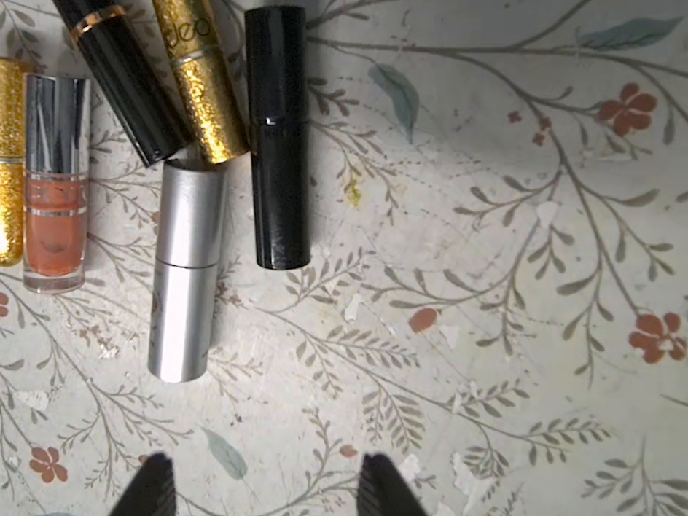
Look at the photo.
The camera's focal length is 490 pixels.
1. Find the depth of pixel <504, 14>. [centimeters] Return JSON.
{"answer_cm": 16.4}
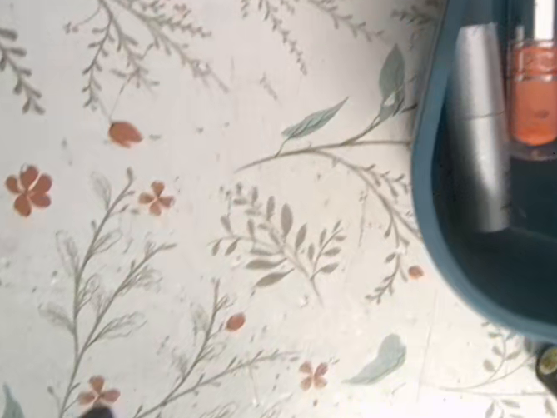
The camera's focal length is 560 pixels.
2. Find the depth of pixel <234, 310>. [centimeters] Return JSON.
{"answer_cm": 24.2}
